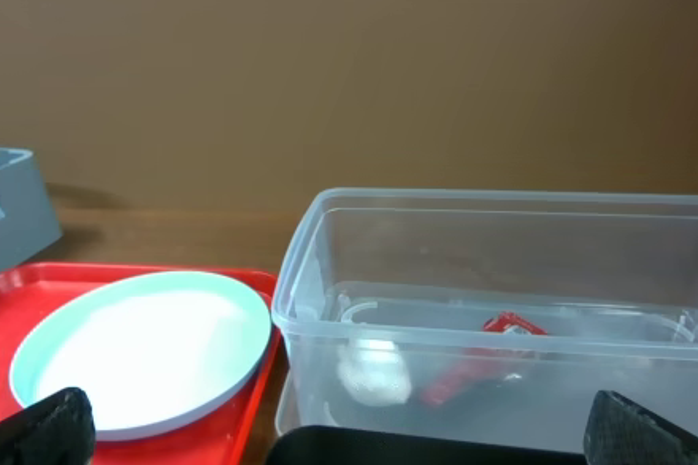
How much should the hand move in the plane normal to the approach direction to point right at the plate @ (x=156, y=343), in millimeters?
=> 145 millimeters left, 179 millimeters down
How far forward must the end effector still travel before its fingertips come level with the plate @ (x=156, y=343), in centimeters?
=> 25.3 centimeters
